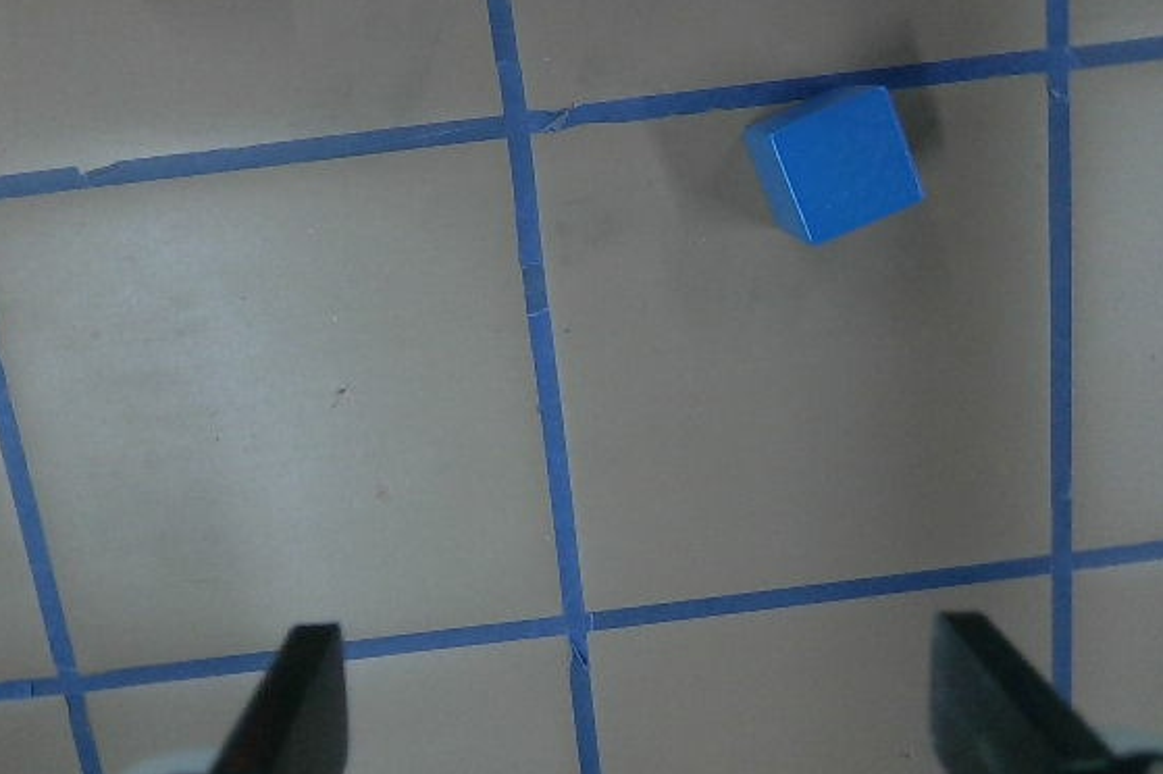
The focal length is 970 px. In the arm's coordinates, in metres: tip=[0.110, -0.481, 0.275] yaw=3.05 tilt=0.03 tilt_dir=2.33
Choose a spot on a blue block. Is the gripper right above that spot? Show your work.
Blue block: pixel (835, 165)
Where the gripper would land: (571, 336)
Gap right in the image ≈ 0.103 m
Gap up in the image ≈ 0.075 m
Image right, in the arm's axes = (cos(yaw), sin(yaw)) = (cos(3.05), sin(3.05)) = (-0.996, 0.091)
Image up, in the arm's axes = (-sin(yaw), cos(yaw)) = (-0.091, -0.996)
Move = gap right * image right + gap up * image up = 0.103 * (-0.996, 0.091) + 0.075 * (-0.091, -0.996) = (-0.109, -0.065) m
New position = tip + move = (0.110, -0.481) + (-0.109, -0.065) = (0.001, -0.546) m
Length of the move = sqrt((-0.109)^2 + (-0.065)^2) = 0.127 m
Lined up (within 0.02 m)? 0.127 >= 0.02, so no
